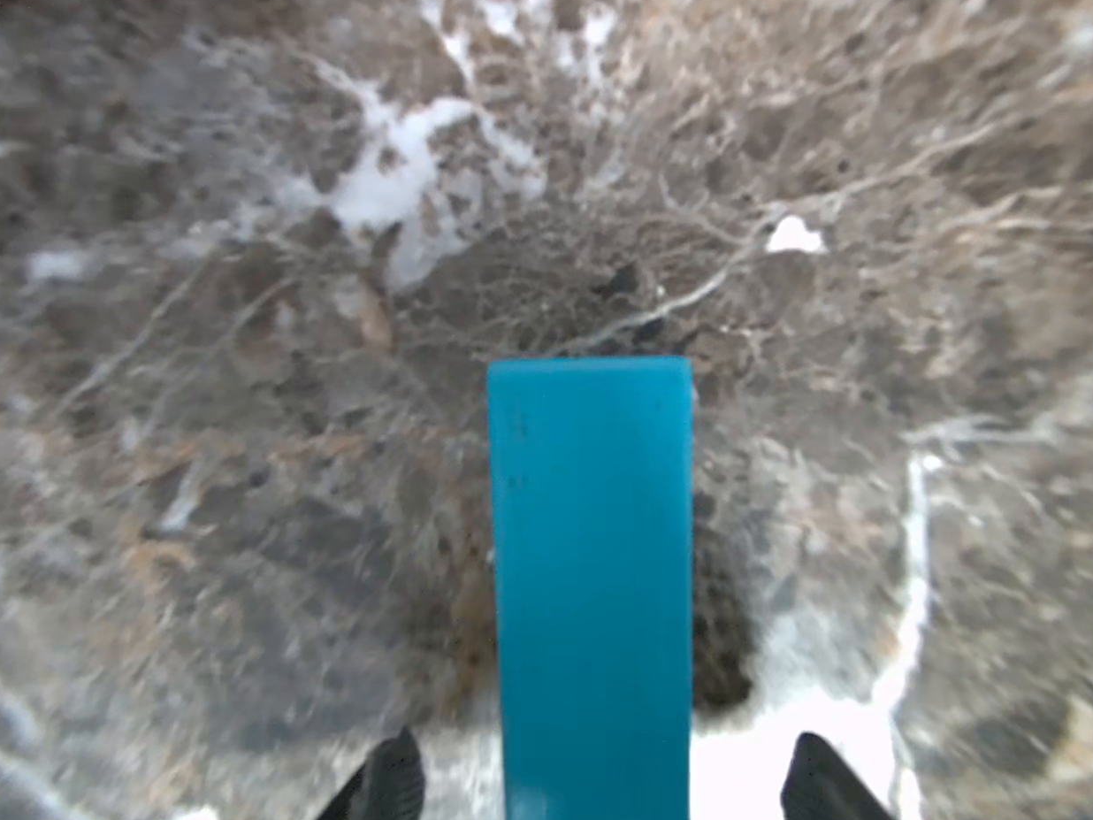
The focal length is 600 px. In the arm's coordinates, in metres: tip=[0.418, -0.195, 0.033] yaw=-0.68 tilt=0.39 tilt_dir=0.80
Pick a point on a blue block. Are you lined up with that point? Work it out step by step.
Blue block: pixel (592, 598)
Where the gripper would land: (591, 760)
Gap right in the image ~ -0.001 m
Gap up in the image ~ 0.028 m
Image right, in the arm's axes = (cos(yaw), sin(yaw)) = (cos(-0.68), sin(-0.68)) = (0.778, -0.629)
Image up, in the arm's axes = (-sin(yaw), cos(yaw)) = (0.629, 0.778)
Move = gap right * image right + gap up * image up = -0.001 * (0.778, -0.629) + 0.028 * (0.629, 0.778) = (0.017, 0.022) m
Goal = tip + move = (0.418, -0.195) + (0.017, 0.022) = (0.435, -0.173) m
Length of the move = sqrt(0.017**2 + 0.022**2) = 0.028 m
Lined up (within 0.02 m)? 0.028 >= 0.02, so no
